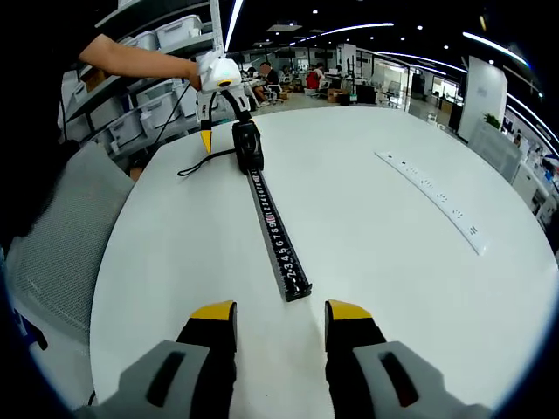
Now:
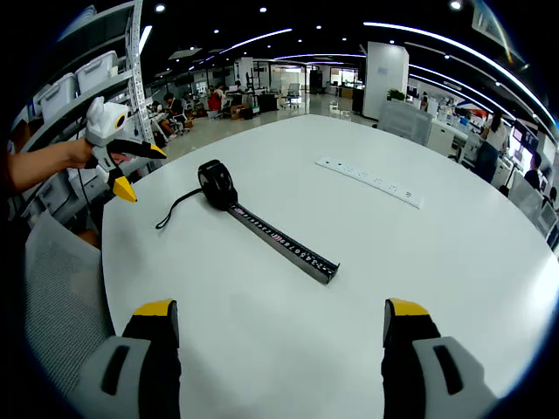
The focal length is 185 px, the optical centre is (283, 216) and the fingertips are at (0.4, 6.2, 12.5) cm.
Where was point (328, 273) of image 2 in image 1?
[294, 288]
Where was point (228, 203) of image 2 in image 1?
[250, 168]
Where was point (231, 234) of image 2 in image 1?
[234, 199]
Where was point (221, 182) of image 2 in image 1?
[244, 142]
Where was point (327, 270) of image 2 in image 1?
[296, 284]
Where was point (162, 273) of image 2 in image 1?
[159, 216]
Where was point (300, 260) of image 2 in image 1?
[274, 255]
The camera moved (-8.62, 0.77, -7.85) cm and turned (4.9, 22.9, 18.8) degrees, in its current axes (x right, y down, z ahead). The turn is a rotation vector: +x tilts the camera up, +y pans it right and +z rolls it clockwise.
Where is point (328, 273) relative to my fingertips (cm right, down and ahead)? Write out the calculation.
In image 1: (294, 288)
Lens distortion: small
Corrected for the turn = (294, 288) rotated by (-4.9, -22.9, -18.8) degrees = (246, 314)
Parallax in x = 246 - 328 = -82 px
Pixels from centre = 246 - 283 = -37 px
Depth = (focal length × move right - pixels from centre × move ahead) / parallax = (185 × (-8.62) - (-37) × (-7.85)) / (-82) = (-1594.7 - 290.45) / (-82) = -1885.15 / (-82) = 23.0 cm
Right of the camera ≈ 5.9 cm
Down from the camera ≈ 7.4 cm
Offset = (right, down, depth) - fingertips = (5.9, 7.4, 23.0) - (0.4, 6.2, 12.5) = (5.5, 1.2, 10.5) cm
Would closing now pinch that exact spot? no
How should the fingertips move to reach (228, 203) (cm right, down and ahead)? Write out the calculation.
In image 1: (250, 168)
Lens distortion: small
Corrected for the turn = (250, 168) rotated by (-4.9, -22.9, -18.8) degrees = (151, 206)
Parallax in x = 151 - 228 = -77 px
Pixels from centre = 151 - 283 = -132 px
Depth = (focal length × move right - pixels from centre × move ahead) / parallax = (185 × (-8.62) - (-132) × (-7.85)) / (-77) = (-1594.7 - 1036.2) / (-77) = -2630.9 / (-77) = 34.2 cm
Right of the camera ≈ -10.5 cm
Down from the camera ≈ -2.4 cm
Offset = (right, down, depth) - fingertips = (-10.5, -2.4, 34.2) - (0.4, 6.2, 12.5) = (-10.9, -8.6, 21.7) cm
Would closing now pinch that exact spot? no
